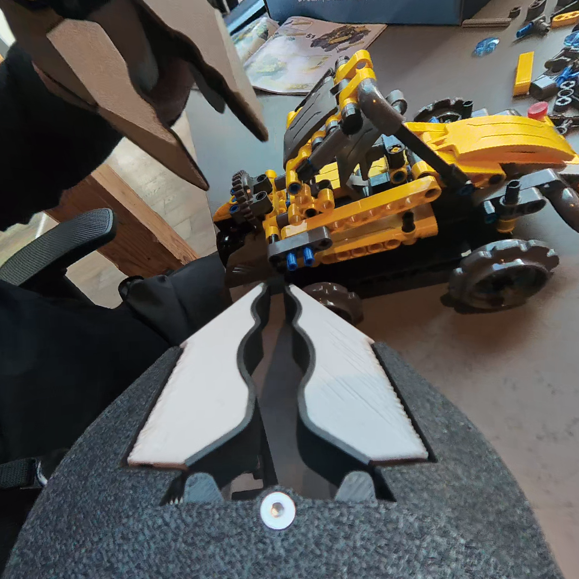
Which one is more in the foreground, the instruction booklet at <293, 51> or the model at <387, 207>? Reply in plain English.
It looks like the model is nearer.
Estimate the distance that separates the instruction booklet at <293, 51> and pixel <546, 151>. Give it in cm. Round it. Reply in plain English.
roughly 37cm
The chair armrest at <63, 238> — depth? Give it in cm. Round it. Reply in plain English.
It's roughly 42cm from the lens.
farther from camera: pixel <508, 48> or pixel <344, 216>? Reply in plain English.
The farther one is pixel <508, 48>.
